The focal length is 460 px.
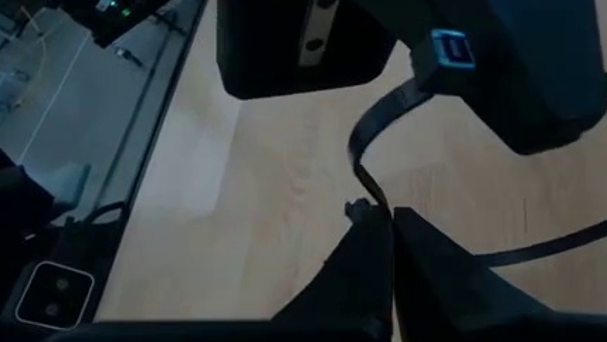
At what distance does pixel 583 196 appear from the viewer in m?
0.169

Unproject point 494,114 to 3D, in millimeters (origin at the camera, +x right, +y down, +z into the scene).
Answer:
(29, -9, 68)

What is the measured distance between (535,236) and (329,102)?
0.531ft

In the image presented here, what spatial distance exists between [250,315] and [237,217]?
71 mm

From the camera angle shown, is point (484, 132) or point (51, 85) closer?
point (484, 132)

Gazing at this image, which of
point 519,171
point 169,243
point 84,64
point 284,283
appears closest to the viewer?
point 519,171

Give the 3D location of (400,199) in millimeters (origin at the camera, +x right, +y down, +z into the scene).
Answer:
(49, 14, 228)

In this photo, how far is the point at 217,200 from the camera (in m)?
0.335

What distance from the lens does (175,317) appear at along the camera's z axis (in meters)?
0.305

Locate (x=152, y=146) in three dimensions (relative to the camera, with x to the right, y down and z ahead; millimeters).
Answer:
(-141, -23, 447)

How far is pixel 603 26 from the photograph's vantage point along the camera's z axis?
0.193 metres

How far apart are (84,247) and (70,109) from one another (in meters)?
3.123

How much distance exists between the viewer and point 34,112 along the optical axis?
3.680 metres

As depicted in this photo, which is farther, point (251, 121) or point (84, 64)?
point (84, 64)

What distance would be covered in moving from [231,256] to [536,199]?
0.185 metres

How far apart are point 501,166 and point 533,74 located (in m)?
0.147

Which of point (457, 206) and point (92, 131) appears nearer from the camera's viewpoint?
point (457, 206)

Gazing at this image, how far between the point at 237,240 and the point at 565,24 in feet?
0.842

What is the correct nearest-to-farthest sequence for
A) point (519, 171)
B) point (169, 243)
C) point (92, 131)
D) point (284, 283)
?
point (519, 171) < point (284, 283) < point (169, 243) < point (92, 131)

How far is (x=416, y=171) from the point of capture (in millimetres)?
229

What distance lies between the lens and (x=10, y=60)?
368.9 cm

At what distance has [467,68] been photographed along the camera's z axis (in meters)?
0.065

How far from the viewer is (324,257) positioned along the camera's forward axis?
244 millimetres
